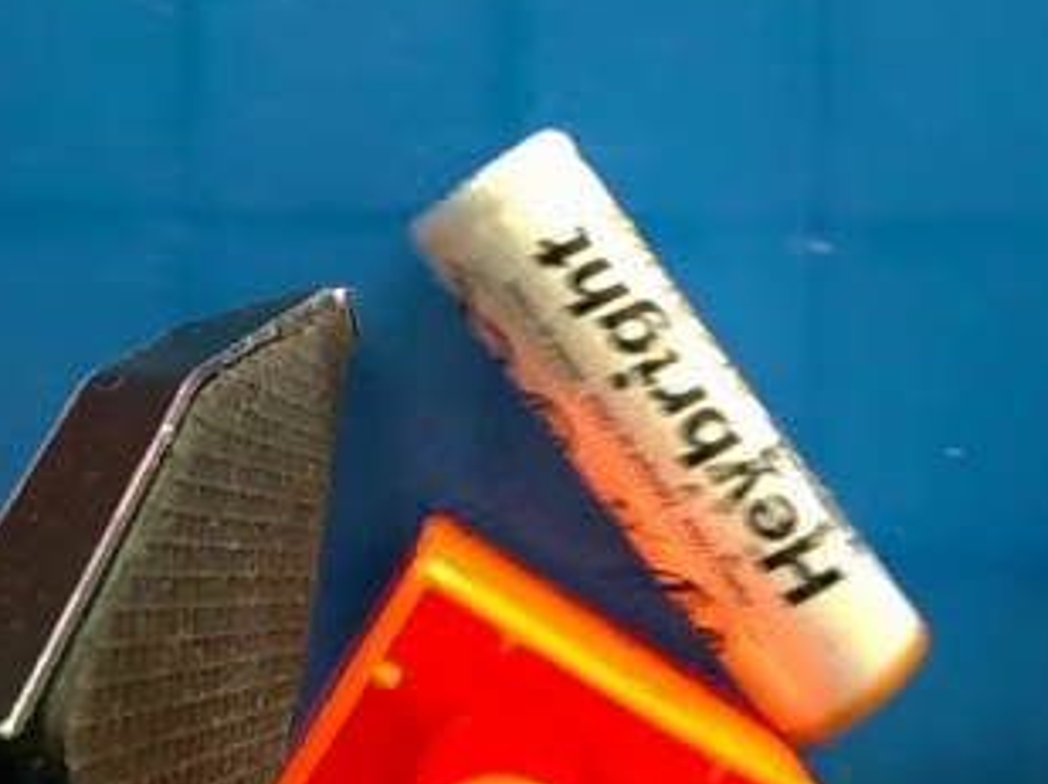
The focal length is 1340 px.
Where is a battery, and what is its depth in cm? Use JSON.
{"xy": [561, 290], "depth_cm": 10.7}
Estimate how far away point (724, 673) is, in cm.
12.0
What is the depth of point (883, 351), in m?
0.125
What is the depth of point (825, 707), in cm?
10.7
